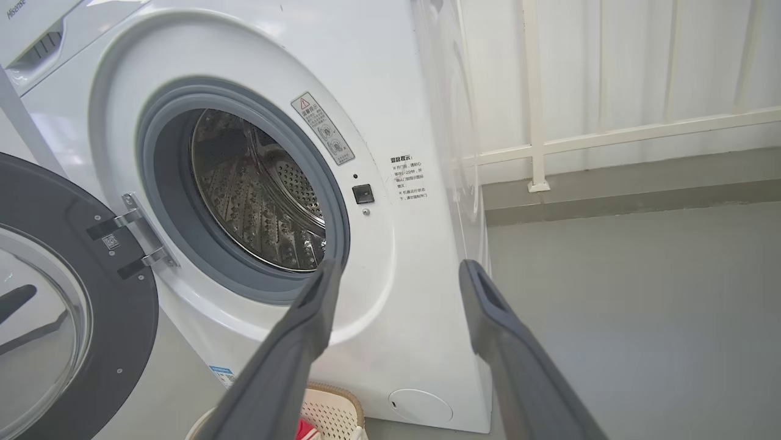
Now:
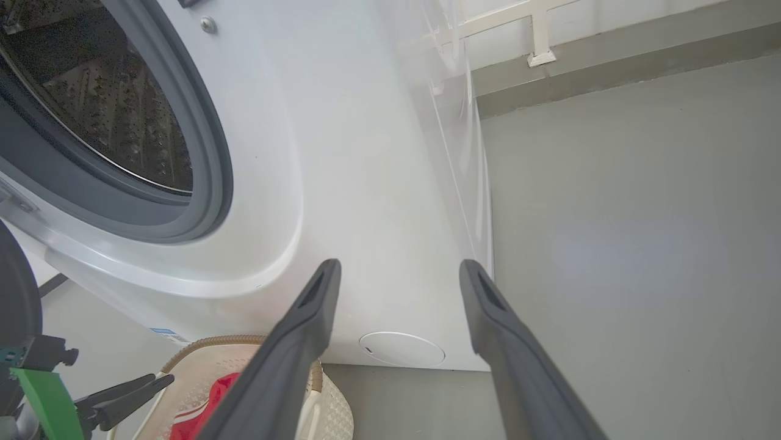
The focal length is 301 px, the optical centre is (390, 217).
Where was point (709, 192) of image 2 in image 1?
[658, 313]
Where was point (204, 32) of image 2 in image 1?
[361, 211]
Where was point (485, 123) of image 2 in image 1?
[491, 230]
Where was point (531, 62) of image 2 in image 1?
[530, 189]
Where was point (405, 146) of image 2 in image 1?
[451, 279]
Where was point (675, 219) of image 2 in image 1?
[631, 331]
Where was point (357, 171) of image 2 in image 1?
[423, 286]
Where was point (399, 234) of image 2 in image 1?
[438, 322]
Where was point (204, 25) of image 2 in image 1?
[363, 210]
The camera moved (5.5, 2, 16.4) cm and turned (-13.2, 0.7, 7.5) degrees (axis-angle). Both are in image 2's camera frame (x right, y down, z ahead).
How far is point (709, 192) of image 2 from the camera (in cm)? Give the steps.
In image 1: (658, 313)
Lens distortion: too large to triangulate
Estimated depth ≈ 40.6 cm
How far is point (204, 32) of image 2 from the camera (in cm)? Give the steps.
In image 1: (361, 211)
Lens distortion: small
Without the rotation = (361, 211) rotated by (13.2, -0.7, -7.5) degrees = (351, 144)
Disparity in x = 351 − 204 = 147 px
Pixels from centre = 351 − 390 = -39 px
Depth = (focal length × move right − pixels from centre × move ahead) ÷ disparity = (301 × 5.5 − (-39) × 16.4) ÷ 147 = (1655.5 − (-639.6)) ÷ 147 = 2295.1 ÷ 147 = 15.6 cm
